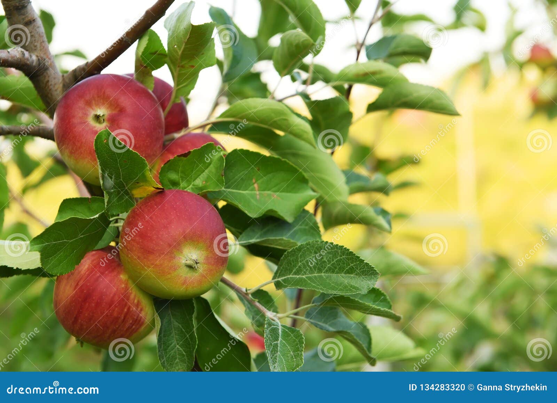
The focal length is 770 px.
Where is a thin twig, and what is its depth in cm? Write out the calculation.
Position in the image: (248, 298)
Edges: (221, 278), (275, 319)
Apparent size = √((275 − 221)² + (319 − 278)²) = 68 px
Real size ≈ 4.7 cm
Distance from the camera = focal length × real size / apparent size = 770 × 4.7 / 68 = 53.2 cm
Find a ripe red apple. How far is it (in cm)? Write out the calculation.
Position in the image: (110, 114)
Edges: (54, 136), (158, 106)
Apparent size = √((158 − 54)² + (136 − 106)²) = 108 px
Real size ≈ 7.3 cm
Distance from the camera = focal length × real size / apparent size = 770 × 7.3 / 108 = 52.0 cm
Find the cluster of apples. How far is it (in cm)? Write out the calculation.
Position in the image: (150, 230)
Edges: (130, 76), (139, 339)
Apparent size = √((139 − 130)² + (339 − 76)²) = 263 px
Real size ≈ 17.5 cm
Distance from the camera = focal length × real size / apparent size = 770 × 17.5 / 263 = 51.2 cm
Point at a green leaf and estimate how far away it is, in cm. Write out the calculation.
Position in the image: (264, 186)
Edges: (225, 173), (314, 198)
Apparent size = √((314 − 225)² + (198 − 173)²) = 92 px
Real size ≈ 6.6 cm
Distance from the camera = focal length × real size / apparent size = 770 × 6.6 / 92 = 55.2 cm
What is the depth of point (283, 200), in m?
0.546
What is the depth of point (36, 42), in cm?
53.1
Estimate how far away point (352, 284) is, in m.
0.500
